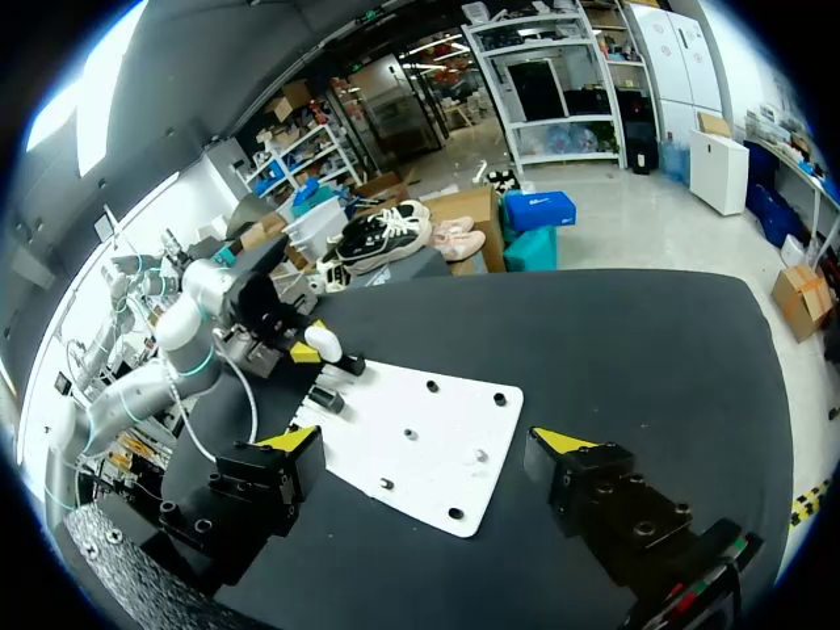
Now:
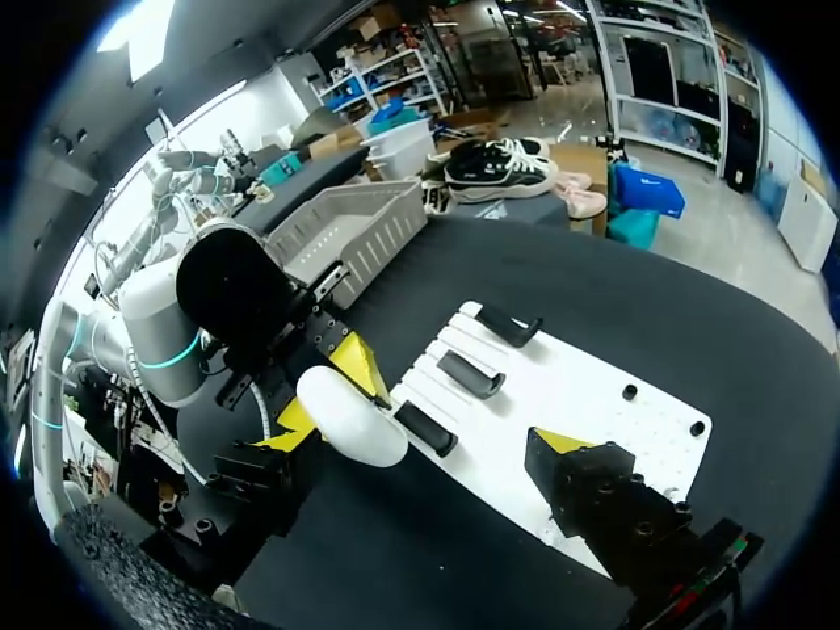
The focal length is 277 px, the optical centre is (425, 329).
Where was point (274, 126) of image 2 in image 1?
[209, 217]
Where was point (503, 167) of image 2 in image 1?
[380, 237]
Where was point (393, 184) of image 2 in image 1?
[288, 277]
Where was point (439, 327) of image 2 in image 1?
[318, 376]
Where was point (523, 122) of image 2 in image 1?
[436, 174]
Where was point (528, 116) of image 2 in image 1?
[441, 166]
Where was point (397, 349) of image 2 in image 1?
[295, 397]
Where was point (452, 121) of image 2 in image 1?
[365, 190]
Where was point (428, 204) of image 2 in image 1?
[334, 281]
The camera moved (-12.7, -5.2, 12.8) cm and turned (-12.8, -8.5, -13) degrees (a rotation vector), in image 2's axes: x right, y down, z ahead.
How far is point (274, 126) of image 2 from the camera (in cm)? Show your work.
In image 1: (209, 217)
Lens distortion: too large to triangulate
Estimated depth ≈ 317.8 cm
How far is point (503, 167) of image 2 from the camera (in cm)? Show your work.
In image 1: (380, 237)
Lens distortion: too large to triangulate
Estimated depth ≈ 57.1 cm
